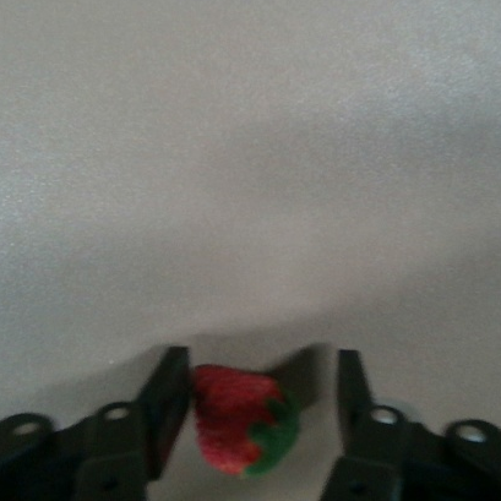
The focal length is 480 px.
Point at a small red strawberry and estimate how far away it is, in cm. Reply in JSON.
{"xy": [246, 418], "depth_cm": 14.1}
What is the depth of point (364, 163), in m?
0.164
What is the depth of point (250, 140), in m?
0.159
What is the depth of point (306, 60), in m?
0.159
